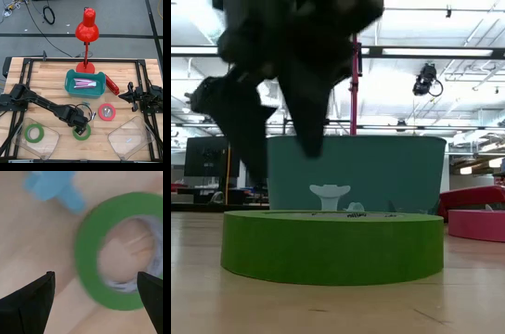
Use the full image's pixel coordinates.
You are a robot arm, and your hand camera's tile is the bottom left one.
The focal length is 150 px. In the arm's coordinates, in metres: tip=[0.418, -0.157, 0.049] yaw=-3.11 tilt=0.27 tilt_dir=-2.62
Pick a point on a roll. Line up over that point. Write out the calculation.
Roll: pixel (133, 250)
Where the gripper would land: (88, 268)
Offset right in the picture ≈ 0.059 m
Offset up in the picture ≈ 0.009 m
Picture right, in the arm's axes = (cos(yaw), sin(yaw)) = (cos(-3.11), sin(-3.11)) = (-1.000, -0.032)
Picture up, in the arm's axes = (-sin(yaw), cos(yaw)) = (0.032, -1.000)
Move = offset right · picture right + offset up · picture up = 0.059 · (-1.000, -0.032) + 0.009 · (0.032, -1.000) = (-0.059, -0.011) m
Goal = tip + move = (0.418, -0.157) + (-0.059, -0.011) = (0.359, -0.168) m
Distance to move = √((-0.059)² + (-0.011)²) = 0.060 m
Lined up to begin with (within 0.02 m)? 0.060 ≥ 0.02, so no
